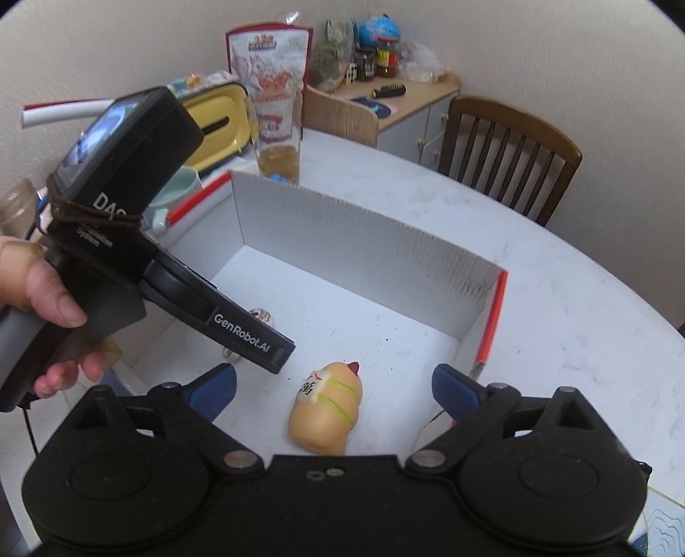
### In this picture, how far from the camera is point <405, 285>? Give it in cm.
I'd say 29 cm.

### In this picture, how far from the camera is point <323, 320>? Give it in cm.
I'd say 32 cm.

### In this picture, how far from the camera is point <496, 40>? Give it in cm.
I'd say 66 cm.

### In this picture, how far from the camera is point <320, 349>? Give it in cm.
I'd say 30 cm.

